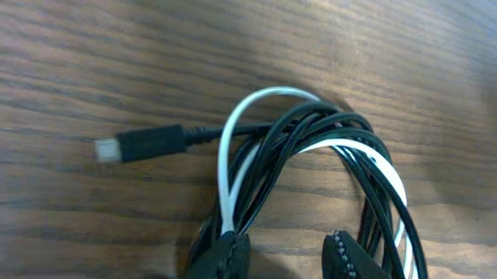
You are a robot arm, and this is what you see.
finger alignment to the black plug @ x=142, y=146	Left: 0.055 m, then up: 0.023 m
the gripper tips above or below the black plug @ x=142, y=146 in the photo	Below
